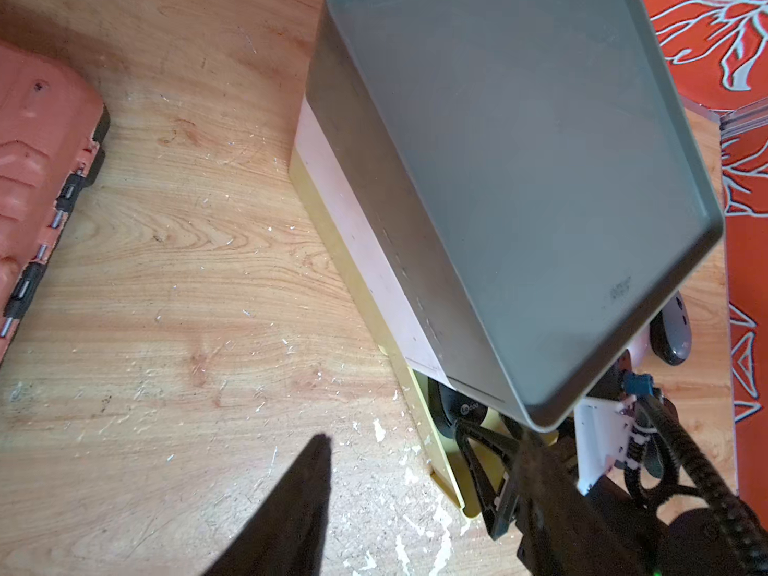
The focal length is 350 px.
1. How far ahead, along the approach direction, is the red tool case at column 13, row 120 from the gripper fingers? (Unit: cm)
15.6 centimetres
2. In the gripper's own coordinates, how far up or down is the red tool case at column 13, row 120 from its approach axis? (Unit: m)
0.060 metres up
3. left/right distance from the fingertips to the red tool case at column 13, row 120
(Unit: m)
0.243 metres left
